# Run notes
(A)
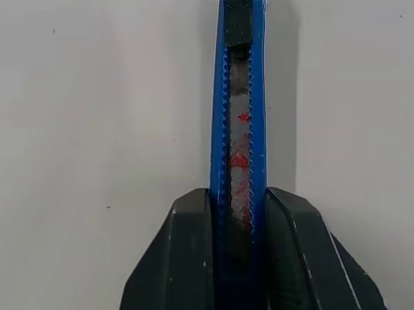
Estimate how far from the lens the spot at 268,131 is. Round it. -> 11 centimetres
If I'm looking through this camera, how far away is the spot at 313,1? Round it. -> 13 centimetres
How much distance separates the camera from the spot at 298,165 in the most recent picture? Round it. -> 10 centimetres
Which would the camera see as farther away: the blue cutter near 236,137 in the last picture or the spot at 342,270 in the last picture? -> The blue cutter near 236,137 in the last picture
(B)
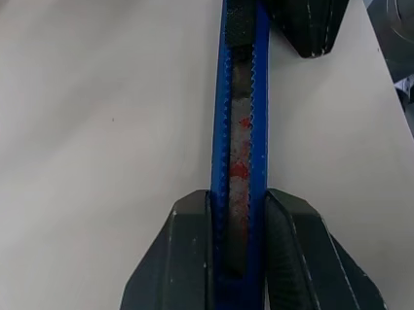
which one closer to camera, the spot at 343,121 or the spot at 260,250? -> The spot at 260,250
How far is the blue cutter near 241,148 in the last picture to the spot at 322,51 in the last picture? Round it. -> 4 centimetres
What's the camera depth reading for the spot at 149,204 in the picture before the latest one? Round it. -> 10 centimetres
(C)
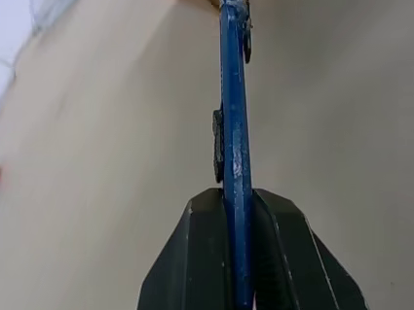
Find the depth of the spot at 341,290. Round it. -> 6 centimetres
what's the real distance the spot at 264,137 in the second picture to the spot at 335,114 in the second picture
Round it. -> 2 centimetres
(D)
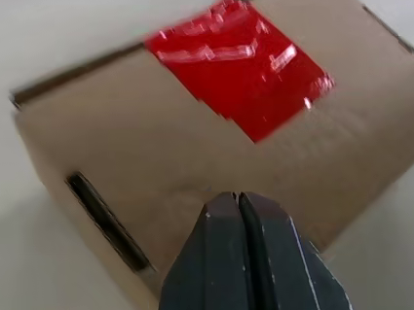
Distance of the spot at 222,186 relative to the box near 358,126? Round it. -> 5 centimetres
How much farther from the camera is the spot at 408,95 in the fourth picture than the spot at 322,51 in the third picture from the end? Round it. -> 2 centimetres
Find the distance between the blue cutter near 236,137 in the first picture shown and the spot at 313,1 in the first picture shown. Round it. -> 6 centimetres
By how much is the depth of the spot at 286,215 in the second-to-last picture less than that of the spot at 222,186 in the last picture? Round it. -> 3 centimetres
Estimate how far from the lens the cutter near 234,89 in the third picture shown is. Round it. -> 10 centimetres
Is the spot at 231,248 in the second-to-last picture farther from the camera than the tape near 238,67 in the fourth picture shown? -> No
